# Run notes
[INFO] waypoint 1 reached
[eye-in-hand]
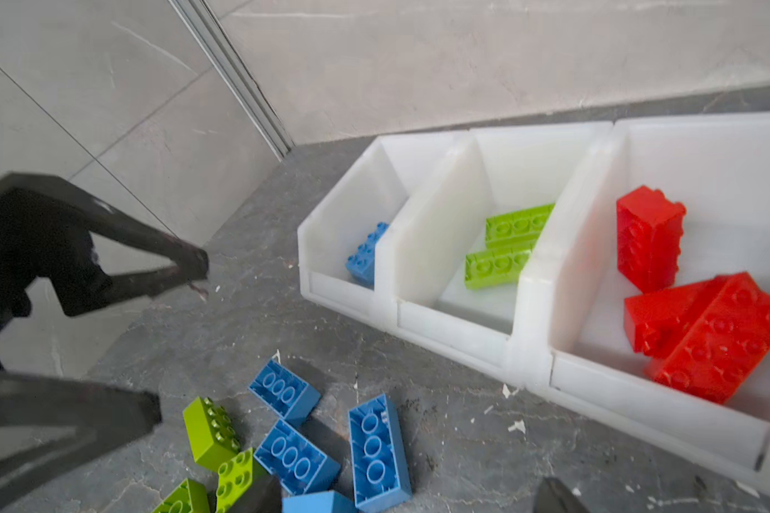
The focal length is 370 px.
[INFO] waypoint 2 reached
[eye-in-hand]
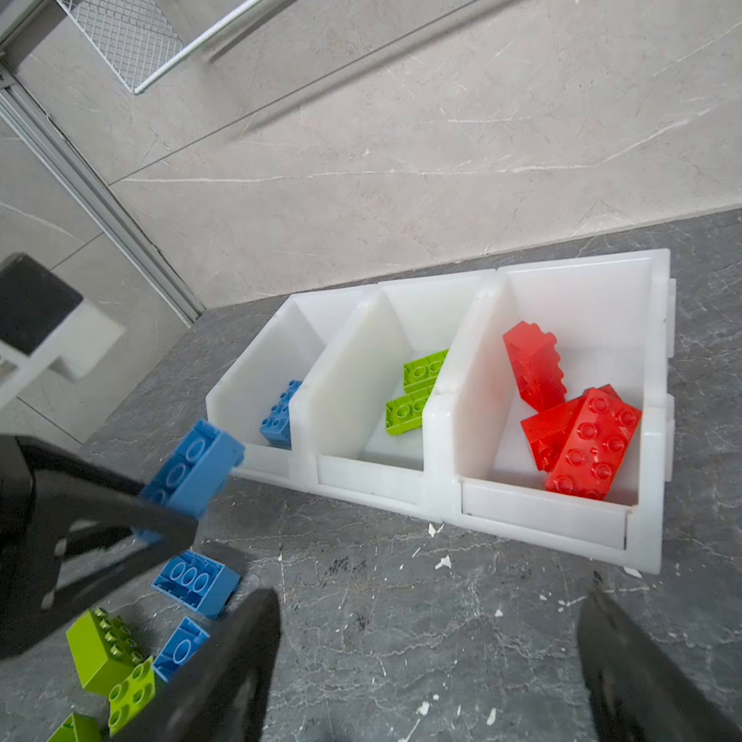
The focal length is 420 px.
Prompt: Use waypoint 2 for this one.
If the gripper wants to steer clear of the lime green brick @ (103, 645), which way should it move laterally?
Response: Right

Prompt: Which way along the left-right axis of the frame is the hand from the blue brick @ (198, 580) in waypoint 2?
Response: Right

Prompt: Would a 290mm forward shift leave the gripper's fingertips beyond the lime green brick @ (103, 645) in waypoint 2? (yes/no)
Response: Yes

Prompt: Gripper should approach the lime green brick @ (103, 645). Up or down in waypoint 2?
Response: Down

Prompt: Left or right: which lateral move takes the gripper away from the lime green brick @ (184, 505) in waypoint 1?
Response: Right

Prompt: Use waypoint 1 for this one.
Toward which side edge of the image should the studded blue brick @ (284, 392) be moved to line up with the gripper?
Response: Right

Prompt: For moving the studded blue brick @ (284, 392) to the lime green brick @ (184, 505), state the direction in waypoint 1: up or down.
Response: Down

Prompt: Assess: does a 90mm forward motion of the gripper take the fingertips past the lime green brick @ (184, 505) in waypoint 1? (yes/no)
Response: No

